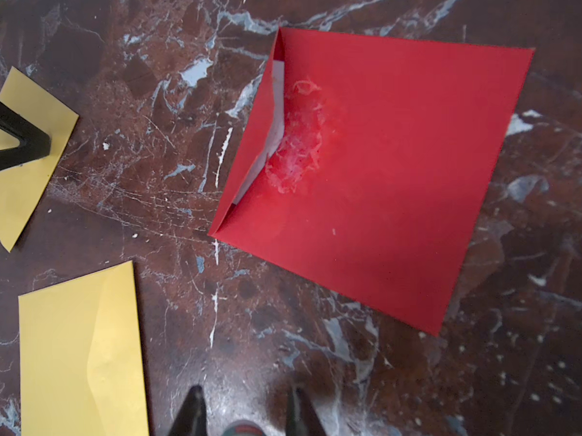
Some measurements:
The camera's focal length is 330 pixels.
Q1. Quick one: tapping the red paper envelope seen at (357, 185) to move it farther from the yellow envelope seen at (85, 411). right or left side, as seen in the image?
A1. Left.

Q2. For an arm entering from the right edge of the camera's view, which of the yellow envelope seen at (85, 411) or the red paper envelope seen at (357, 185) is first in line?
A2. The red paper envelope.

